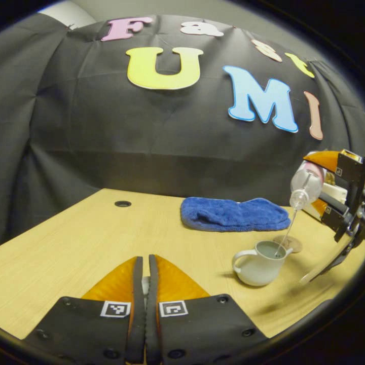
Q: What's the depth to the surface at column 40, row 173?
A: 21.8 inches
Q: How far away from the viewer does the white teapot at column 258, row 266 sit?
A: 7.6 inches
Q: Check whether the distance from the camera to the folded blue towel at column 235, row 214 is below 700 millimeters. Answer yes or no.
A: Yes
